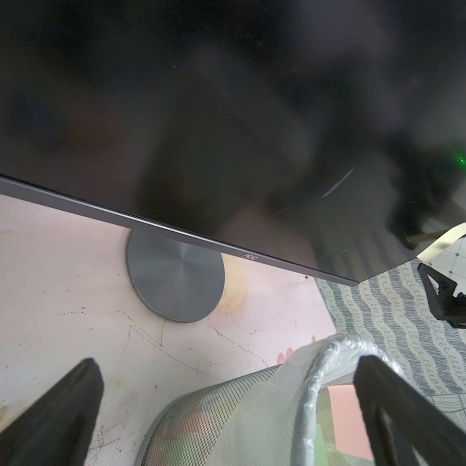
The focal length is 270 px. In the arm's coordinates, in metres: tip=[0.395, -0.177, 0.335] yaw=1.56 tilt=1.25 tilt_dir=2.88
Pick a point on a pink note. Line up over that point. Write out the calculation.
Pink note: pixel (350, 433)
Where the gripper would land: (52, 432)
Gap right in the picture ≈ 0.257 m
Gap up in the picture ≈ -0.002 m
Picture right, in the arm's axes = (cos(yaw), sin(yaw)) = (cos(1.56), sin(1.56)) = (0.011, 1.000)
Picture up, in the arm's axes = (-sin(yaw), cos(yaw)) = (-1.000, 0.011)
Move = gap right × picture right + gap up × picture up = 0.257 × (0.011, 1.000) + (-0.002) × (-1.000, 0.011) = (0.005, 0.257) m
New position = tip + move = (0.395, -0.177) + (0.005, 0.257) = (0.400, 0.080) m
Length of the move = √(0.005² + 0.257²) = 0.257 m
Already lined up (within 0.02 m)? 0.257 ≥ 0.02, so no
